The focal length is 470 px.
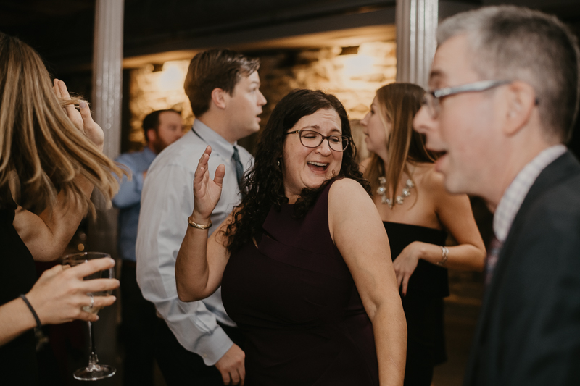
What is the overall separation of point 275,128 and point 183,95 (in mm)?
5358

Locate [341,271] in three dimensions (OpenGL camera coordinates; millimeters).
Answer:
(154, -233, -1394)

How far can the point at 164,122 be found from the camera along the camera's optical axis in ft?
13.2

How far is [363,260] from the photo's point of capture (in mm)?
1320

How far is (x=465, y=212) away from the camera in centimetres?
200

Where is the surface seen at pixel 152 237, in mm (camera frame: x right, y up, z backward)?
(-537, -173, -1829)

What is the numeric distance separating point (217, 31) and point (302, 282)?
4.99 metres

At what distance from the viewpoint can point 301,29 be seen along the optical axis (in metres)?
5.14

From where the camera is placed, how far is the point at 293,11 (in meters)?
5.07

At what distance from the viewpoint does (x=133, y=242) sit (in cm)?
329

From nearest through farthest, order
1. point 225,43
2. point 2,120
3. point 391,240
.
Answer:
1. point 2,120
2. point 391,240
3. point 225,43

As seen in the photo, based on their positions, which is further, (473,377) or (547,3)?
(547,3)

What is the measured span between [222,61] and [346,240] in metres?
1.20

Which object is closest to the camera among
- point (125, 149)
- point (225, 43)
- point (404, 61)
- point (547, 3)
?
point (404, 61)

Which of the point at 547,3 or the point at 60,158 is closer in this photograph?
the point at 60,158

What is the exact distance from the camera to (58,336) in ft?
8.83

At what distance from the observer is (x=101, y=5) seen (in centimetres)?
357

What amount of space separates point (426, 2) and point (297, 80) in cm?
282

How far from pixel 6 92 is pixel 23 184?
0.75 ft

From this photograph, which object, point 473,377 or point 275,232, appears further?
point 275,232

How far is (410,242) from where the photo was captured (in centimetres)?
204

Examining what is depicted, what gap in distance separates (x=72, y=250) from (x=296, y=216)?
5477 mm

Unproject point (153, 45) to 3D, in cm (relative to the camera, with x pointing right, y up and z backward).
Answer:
(-190, 205, -648)
